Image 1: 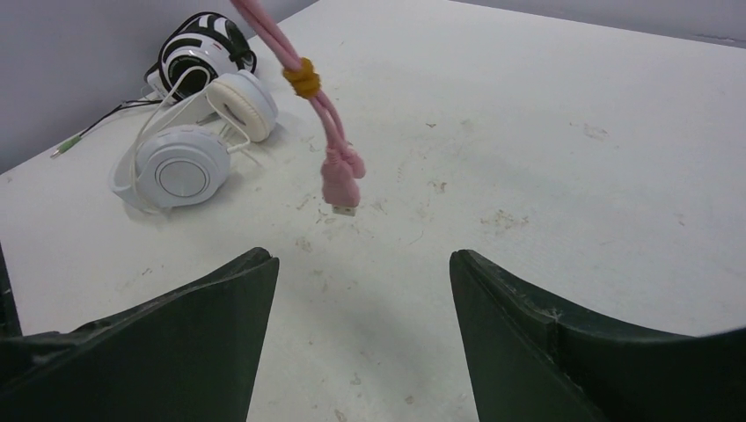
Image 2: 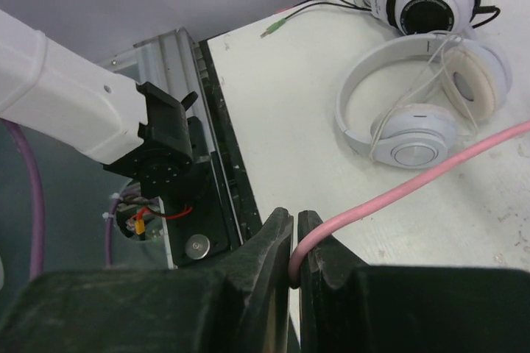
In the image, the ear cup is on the right.
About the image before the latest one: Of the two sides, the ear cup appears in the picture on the left.
